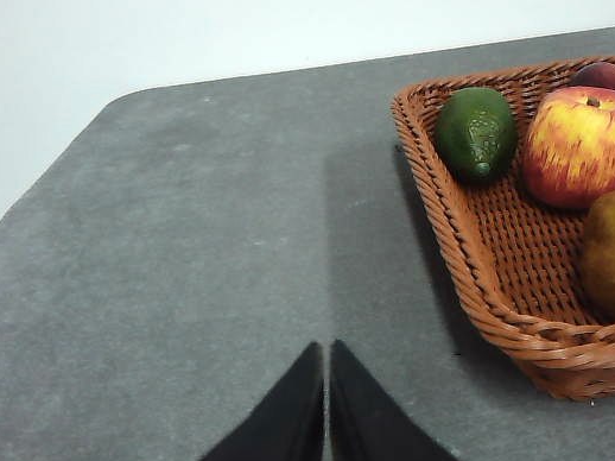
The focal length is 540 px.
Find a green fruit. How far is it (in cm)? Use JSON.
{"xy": [475, 132], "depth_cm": 35.4}
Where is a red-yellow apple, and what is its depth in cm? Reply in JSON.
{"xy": [588, 134], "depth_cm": 30.1}
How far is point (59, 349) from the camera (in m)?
0.308
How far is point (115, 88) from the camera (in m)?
0.704
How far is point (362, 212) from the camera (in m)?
0.392
